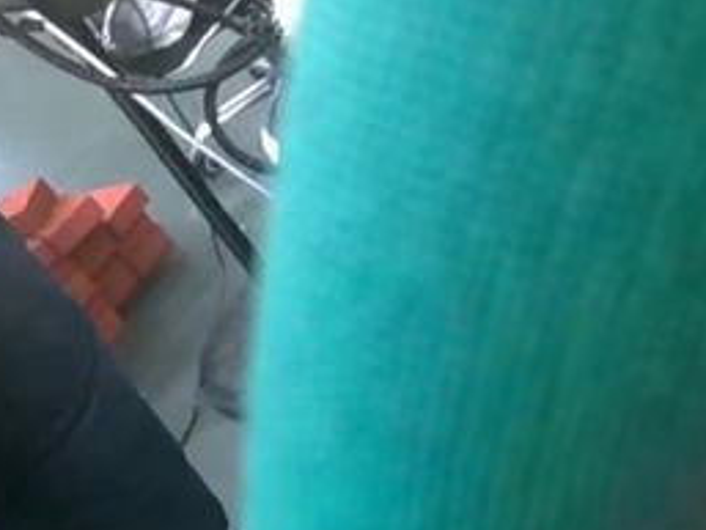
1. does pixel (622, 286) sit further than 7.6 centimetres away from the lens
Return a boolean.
False
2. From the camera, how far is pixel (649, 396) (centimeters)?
The camera is 4.4 centimetres from pixel (649, 396).
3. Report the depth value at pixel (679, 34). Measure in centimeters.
I'd say 4.1 centimetres.
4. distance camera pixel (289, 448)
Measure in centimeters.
Roughly 5.0 centimetres.
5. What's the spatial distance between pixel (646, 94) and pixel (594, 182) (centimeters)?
I get 0.4 centimetres.
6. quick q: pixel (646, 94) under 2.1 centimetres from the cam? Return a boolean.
False
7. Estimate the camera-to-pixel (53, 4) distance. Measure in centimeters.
43.7 centimetres or so.
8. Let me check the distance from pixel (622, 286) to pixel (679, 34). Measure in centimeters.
Close to 1.0 centimetres.
